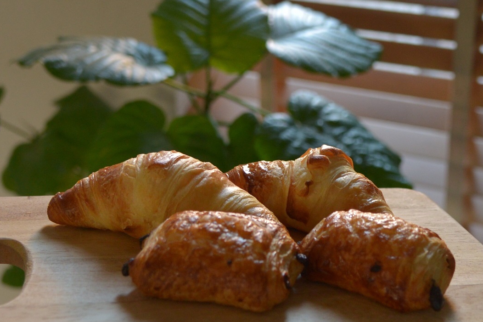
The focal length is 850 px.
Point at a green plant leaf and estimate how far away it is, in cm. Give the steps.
Pixel: (328, 132)
Endpoints: (266, 116), (410, 184)
Span in the image = √((410 - 266)² + (184 - 116)²) = 159 px
Actual span ≈ 13.7 cm
Distance from the camera = focal length × actual span / span in the image = 850 × 13.7 / 159 = 73.2 cm
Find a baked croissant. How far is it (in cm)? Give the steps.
Pixel: (149, 194)
Endpoints: (48, 204), (254, 197)
Span in the image = √((254 - 48)² + (204 - 197)²) = 206 px
Actual span ≈ 12.6 cm
Distance from the camera = focal length × actual span / span in the image = 850 × 12.6 / 206 = 52.0 cm
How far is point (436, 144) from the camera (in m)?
0.981
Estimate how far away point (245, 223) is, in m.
0.483
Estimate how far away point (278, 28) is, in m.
0.841
